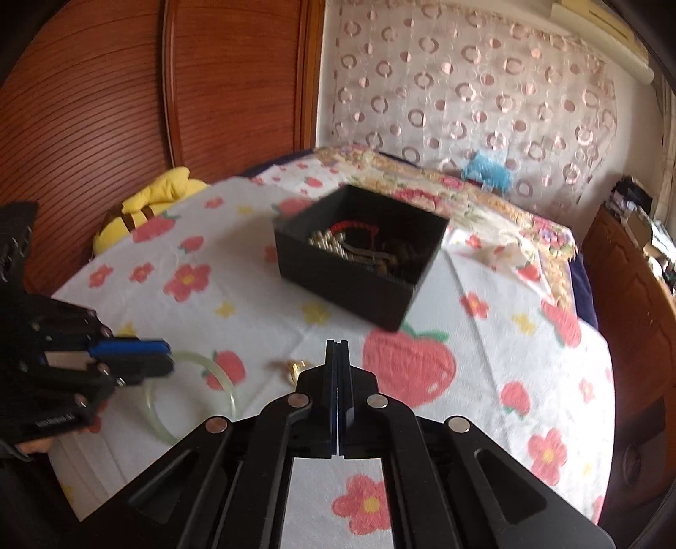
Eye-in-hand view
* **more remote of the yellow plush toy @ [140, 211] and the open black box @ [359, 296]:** yellow plush toy
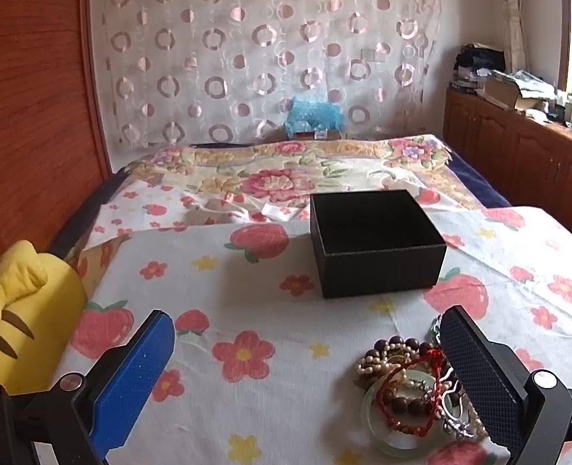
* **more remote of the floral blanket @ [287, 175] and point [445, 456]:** floral blanket @ [287, 175]
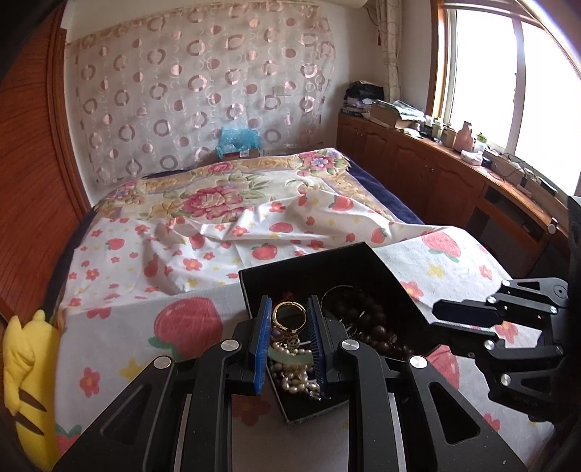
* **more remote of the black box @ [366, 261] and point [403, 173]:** point [403, 173]
